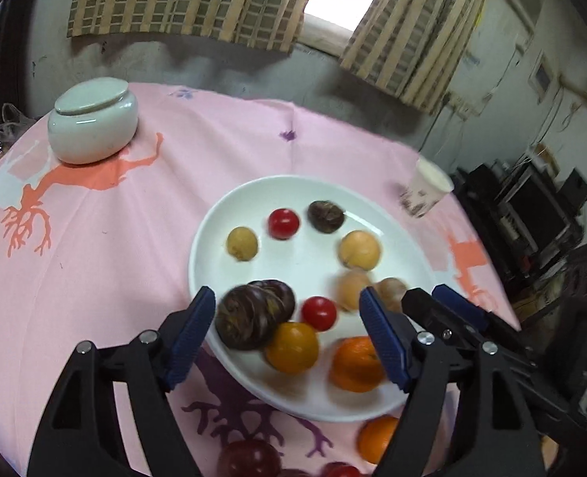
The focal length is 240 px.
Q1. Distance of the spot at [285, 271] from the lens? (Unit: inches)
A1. Around 8.7 in.

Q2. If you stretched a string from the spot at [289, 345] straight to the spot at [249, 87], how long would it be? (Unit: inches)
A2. Around 35.6 in.

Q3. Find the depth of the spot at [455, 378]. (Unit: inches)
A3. Around 2.6 in.

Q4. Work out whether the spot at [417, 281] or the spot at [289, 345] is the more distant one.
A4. The spot at [417, 281].

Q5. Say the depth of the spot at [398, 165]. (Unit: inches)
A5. Around 18.0 in.

